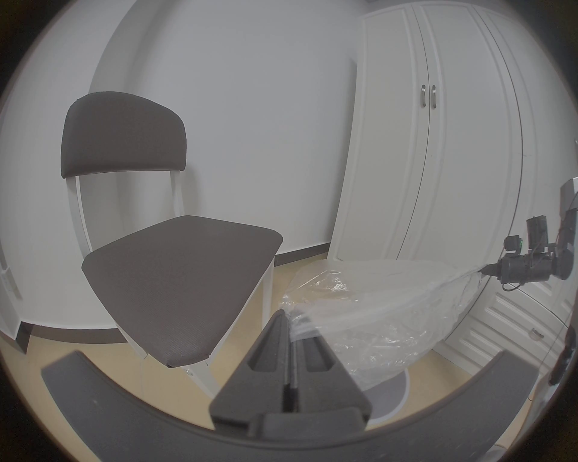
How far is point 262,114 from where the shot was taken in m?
0.631

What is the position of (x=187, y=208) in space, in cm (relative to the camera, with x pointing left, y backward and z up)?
(44.6, -60.9, 10.2)

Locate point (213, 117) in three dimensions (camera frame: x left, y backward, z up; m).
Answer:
(0.319, -0.528, 0.484)

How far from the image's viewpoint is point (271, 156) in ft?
2.450

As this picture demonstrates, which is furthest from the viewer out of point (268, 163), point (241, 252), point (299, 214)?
point (299, 214)

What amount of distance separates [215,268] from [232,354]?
0.448 meters

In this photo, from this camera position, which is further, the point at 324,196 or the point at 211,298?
the point at 324,196

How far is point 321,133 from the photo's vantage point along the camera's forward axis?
0.844 metres

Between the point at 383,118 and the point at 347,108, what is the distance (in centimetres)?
45.1

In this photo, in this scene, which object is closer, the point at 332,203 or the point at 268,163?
the point at 268,163

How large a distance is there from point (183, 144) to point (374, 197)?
0.817 m

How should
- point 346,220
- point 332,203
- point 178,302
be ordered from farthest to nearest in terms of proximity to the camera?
point 332,203
point 346,220
point 178,302

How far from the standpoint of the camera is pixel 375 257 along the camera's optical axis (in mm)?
710

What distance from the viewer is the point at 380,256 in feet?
2.257

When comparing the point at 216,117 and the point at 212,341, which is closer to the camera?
the point at 212,341

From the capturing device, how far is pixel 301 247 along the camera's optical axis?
1106 millimetres

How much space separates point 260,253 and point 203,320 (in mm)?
181

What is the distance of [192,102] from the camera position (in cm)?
45.3

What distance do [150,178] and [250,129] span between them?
0.486 m

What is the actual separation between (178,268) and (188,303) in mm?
84

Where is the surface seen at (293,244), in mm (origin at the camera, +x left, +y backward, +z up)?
(-32, -1056, -91)

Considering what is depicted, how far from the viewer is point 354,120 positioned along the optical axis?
687 mm

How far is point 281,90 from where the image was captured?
621 mm
